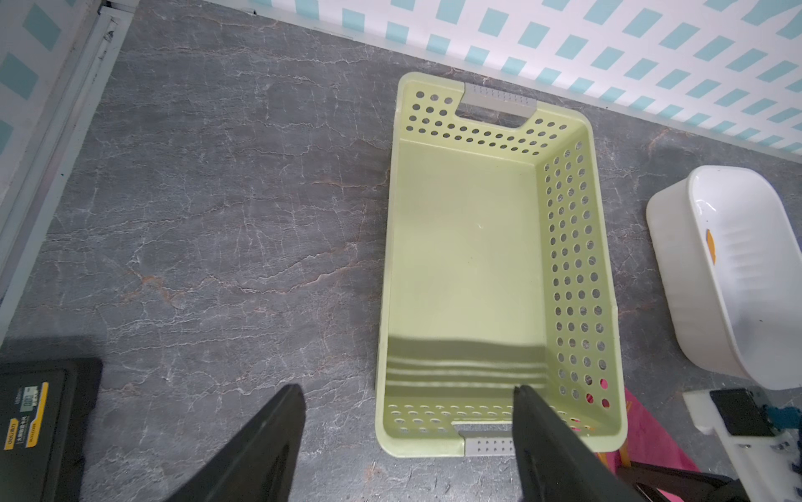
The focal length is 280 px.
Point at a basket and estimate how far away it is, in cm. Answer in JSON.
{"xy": [499, 311], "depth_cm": 31.4}
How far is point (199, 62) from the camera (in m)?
0.31
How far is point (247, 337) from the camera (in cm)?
25.8
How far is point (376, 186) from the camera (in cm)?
32.0
